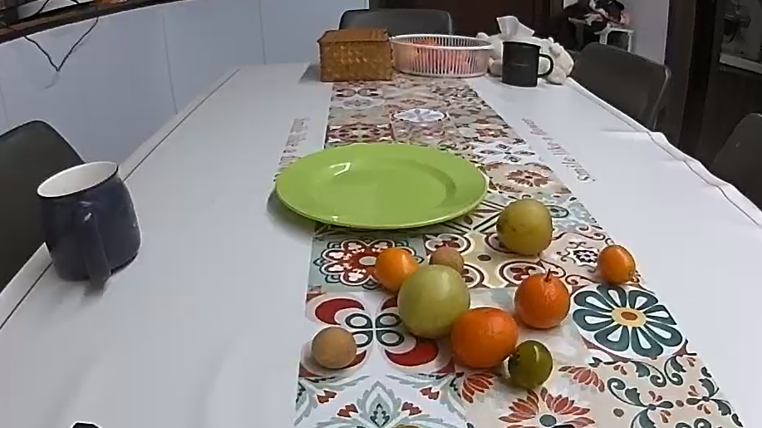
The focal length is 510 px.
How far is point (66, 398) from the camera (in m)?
0.305
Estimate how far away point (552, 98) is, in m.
0.925
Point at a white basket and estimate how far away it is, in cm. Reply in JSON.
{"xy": [419, 53], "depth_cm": 106.6}
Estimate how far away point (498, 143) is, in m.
0.670
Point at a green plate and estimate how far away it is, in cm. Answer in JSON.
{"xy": [363, 184], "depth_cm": 54.7}
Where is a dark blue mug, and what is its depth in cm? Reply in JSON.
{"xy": [90, 230], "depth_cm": 37.8}
